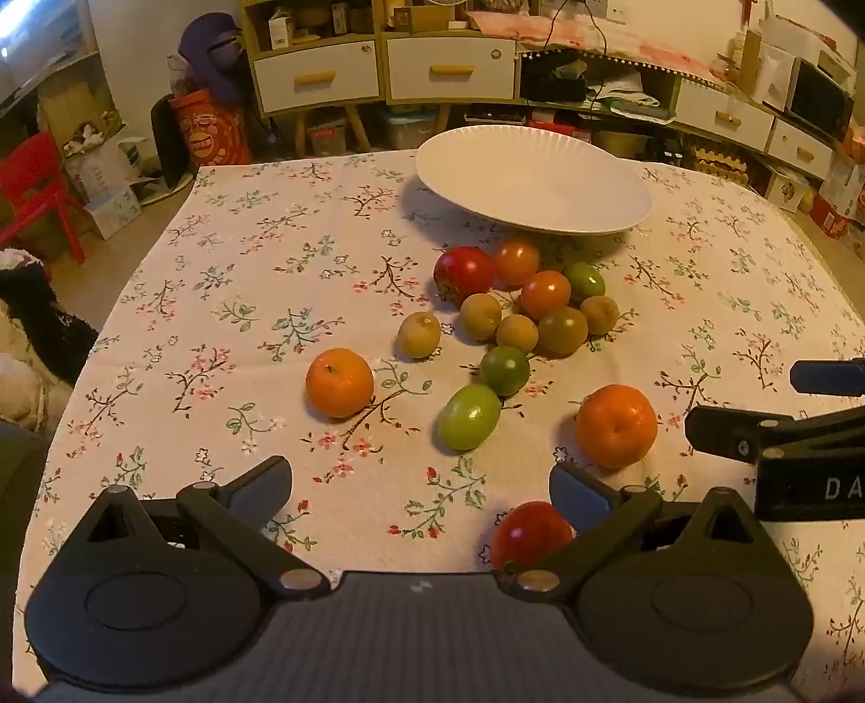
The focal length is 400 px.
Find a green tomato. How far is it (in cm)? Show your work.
Position in the image: (470, 416)
Opposite edges: (446, 444), (492, 390)
Size in the image = √((492 - 446)² + (444 - 390)²) = 71 px
Real size ≈ 3.5 cm
Depth = focal length · real size / size in the image = 400 · 3.5 / 71 = 19.7 cm
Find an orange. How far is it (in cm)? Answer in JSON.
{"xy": [617, 420], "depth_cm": 17.0}
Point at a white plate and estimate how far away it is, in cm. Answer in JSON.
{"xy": [520, 177], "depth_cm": 35.2}
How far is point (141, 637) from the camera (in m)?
0.038
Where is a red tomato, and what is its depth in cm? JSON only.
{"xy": [464, 272], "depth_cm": 24.3}
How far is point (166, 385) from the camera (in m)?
0.231
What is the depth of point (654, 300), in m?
0.256
